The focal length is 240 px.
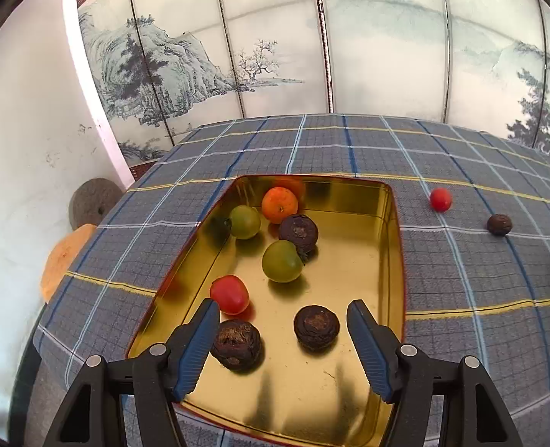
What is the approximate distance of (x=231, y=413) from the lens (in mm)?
128

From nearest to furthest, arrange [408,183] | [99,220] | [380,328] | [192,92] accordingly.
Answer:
[380,328], [408,183], [192,92], [99,220]

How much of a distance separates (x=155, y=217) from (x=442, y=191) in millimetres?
406

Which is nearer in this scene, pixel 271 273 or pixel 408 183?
pixel 271 273

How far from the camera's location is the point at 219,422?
0.296 ft

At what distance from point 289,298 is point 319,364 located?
0.07m

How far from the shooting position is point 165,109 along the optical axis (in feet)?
3.79

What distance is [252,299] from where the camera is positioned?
203 mm

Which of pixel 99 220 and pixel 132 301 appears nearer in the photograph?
pixel 132 301

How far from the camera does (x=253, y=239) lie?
0.26 m

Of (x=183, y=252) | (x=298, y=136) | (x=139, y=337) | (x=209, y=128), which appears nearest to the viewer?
(x=139, y=337)

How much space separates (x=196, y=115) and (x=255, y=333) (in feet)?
4.23

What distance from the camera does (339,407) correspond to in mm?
122

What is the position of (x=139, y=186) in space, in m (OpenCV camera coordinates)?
(-0.285, -0.083, 0.436)

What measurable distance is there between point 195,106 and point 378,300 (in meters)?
1.30

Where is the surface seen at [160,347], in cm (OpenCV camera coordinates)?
(-4.2, 4.4, 7.0)

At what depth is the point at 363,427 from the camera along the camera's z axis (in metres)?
0.11

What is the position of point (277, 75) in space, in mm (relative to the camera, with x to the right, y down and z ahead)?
(7, -648, 882)

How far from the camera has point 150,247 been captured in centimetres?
27.9

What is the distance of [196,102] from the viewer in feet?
3.67

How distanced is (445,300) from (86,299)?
16.29 inches

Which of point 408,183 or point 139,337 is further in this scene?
point 408,183

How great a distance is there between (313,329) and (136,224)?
1.042 feet
